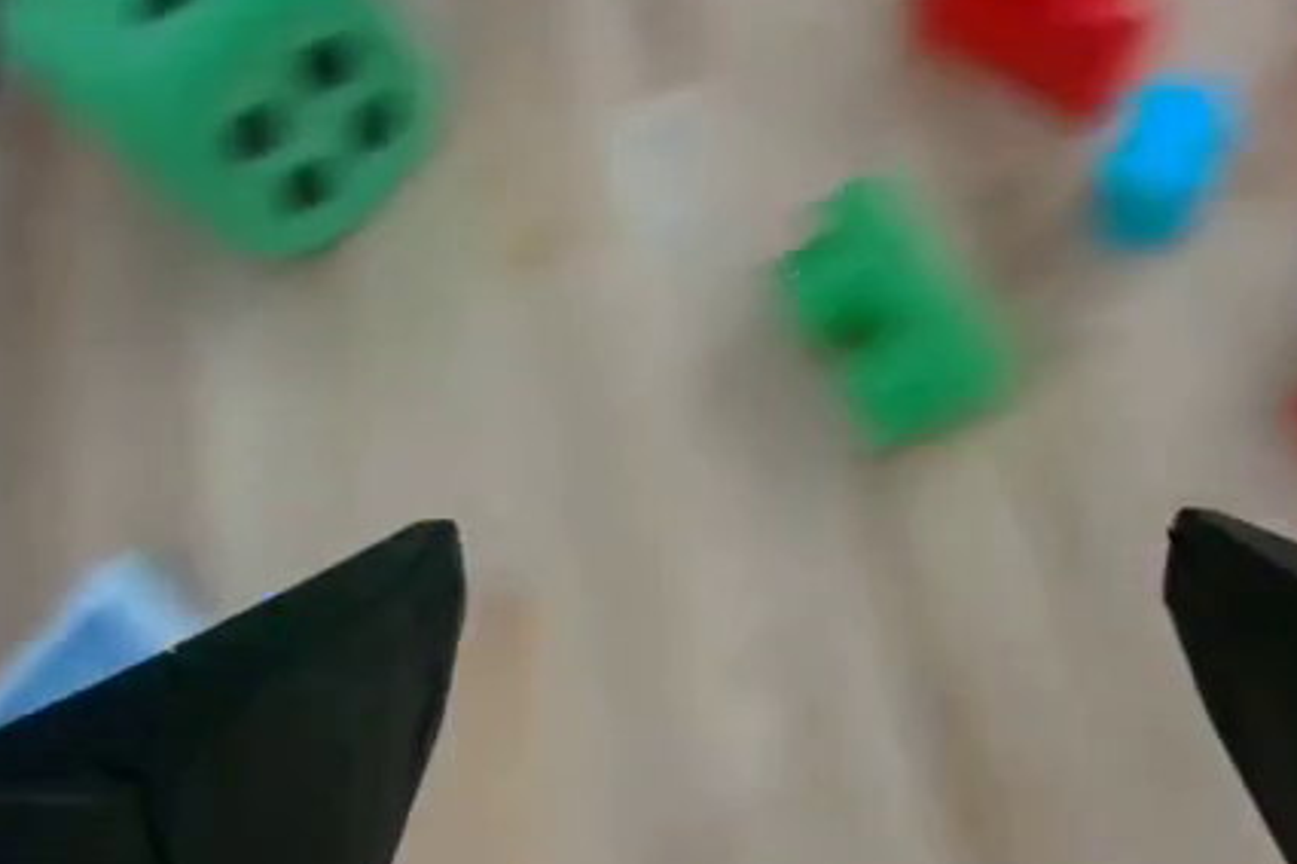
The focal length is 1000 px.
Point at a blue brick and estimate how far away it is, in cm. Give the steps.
Pixel: (1161, 169)
Edge pixels: (1125, 250), (1199, 85)
Size in pixels = √((1199 − 1125)² + (250 − 85)²) = 181 px
True size ≈ 4.4 cm
Distance from the camera = focal length × true size / size in pixels = 1000 × 4.4 / 181 = 24.3 cm
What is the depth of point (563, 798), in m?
0.248
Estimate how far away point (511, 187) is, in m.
0.307
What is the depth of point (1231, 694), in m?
0.096
